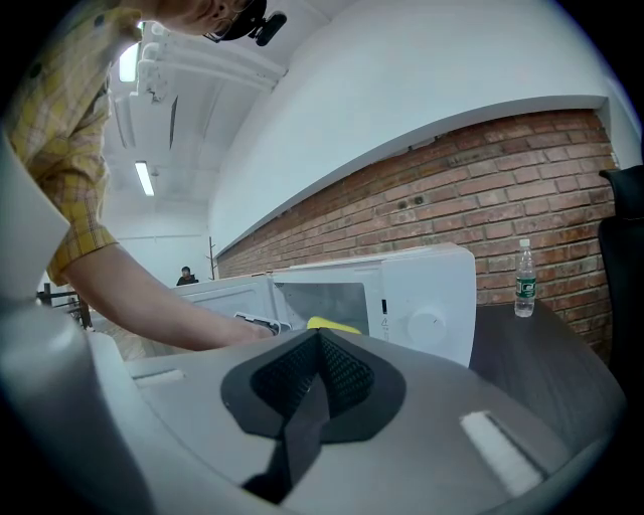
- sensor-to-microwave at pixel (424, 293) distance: 13.2 centimetres.
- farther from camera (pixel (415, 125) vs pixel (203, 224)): Pixel (203, 224).
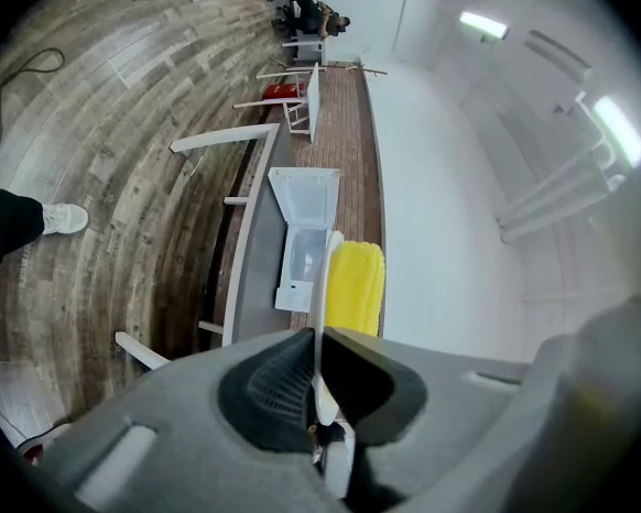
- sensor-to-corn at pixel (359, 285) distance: 13.6 centimetres.
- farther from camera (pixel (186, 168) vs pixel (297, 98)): Pixel (297, 98).
